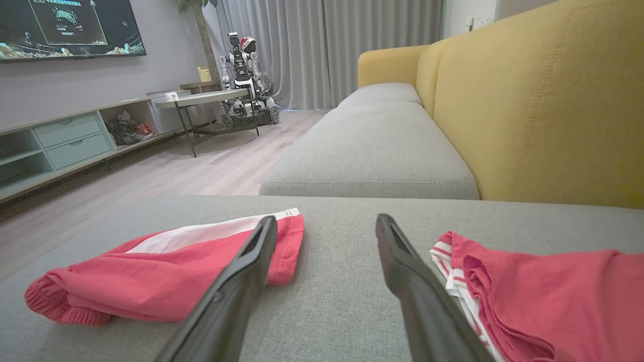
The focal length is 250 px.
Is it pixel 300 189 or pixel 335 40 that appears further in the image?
pixel 335 40

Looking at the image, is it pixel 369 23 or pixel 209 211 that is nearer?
pixel 209 211

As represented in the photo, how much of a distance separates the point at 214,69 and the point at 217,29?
656 millimetres

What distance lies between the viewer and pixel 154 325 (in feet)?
0.809

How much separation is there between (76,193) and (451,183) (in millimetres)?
2286

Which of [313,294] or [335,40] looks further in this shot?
[335,40]

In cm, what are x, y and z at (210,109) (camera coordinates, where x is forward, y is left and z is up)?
(327.9, 149.1, 121.9)

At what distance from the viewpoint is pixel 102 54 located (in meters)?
2.040

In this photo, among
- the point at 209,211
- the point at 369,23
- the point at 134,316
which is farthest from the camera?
the point at 369,23

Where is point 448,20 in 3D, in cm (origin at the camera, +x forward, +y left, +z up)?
(258.9, -134.5, 193.6)

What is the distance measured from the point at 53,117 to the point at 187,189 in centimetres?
102.2

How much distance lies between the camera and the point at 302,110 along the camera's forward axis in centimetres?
373.2

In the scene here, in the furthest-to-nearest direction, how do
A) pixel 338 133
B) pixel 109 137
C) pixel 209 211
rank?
pixel 109 137, pixel 338 133, pixel 209 211

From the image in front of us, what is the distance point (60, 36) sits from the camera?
5.712 ft

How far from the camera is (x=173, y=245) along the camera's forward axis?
317 mm

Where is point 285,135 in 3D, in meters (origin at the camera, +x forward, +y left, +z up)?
(2.498, 0.370, 0.664)

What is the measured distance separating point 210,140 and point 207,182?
1244 millimetres

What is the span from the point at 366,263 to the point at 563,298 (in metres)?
0.170

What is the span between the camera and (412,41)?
3.120 metres

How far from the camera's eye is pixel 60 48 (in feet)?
5.740

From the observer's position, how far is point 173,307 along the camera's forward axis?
0.212 meters

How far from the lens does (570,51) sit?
370 mm

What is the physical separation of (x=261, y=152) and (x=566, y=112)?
1.911 meters
